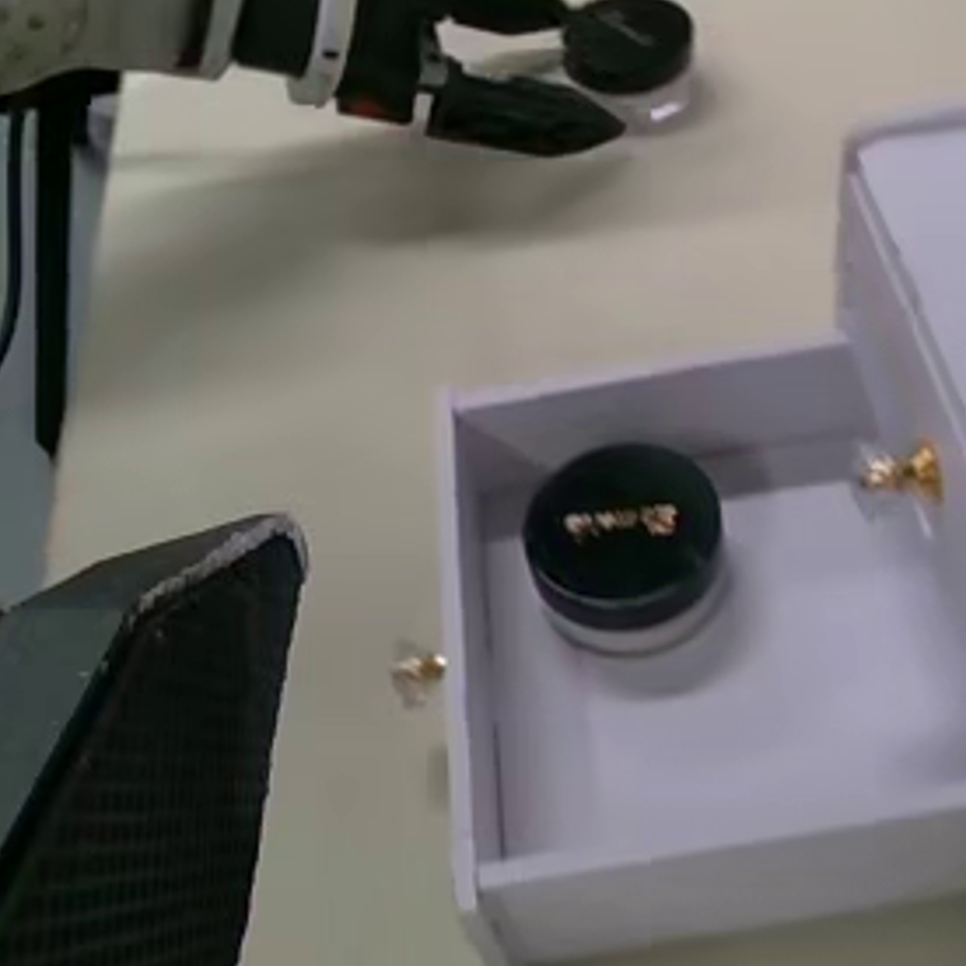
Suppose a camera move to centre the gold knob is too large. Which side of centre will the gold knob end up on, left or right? left
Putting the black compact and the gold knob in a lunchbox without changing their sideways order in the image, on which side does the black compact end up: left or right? left
